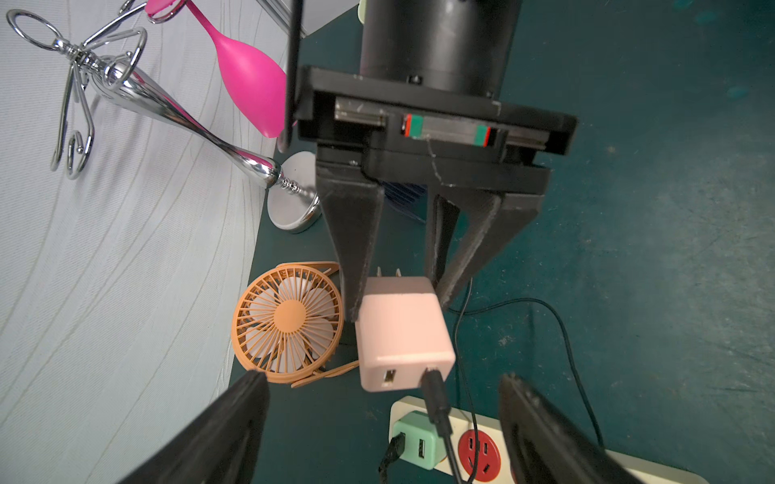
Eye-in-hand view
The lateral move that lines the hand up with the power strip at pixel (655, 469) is 20.0 cm right.
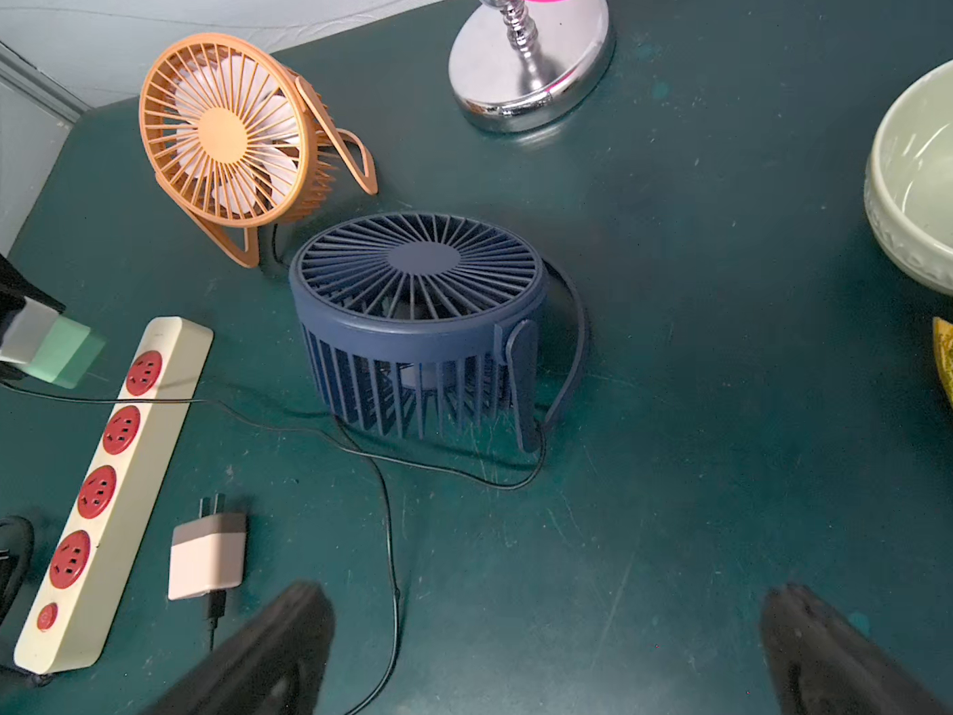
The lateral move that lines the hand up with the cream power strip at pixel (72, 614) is 33.3 cm left.
